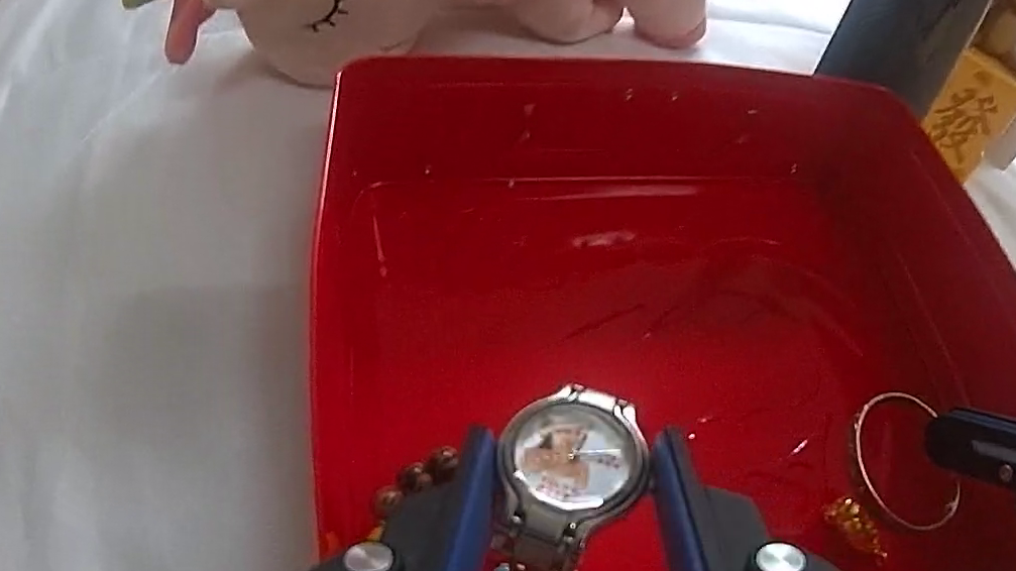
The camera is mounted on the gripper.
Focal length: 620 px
Would you need to subtract from the red box at pixel column 743, row 254's x-coordinate to reach the centre's x? -> yes
Panning which way, left or right, would carry the red box at pixel column 743, row 254 out of view before it ever reaches the centre? -> left
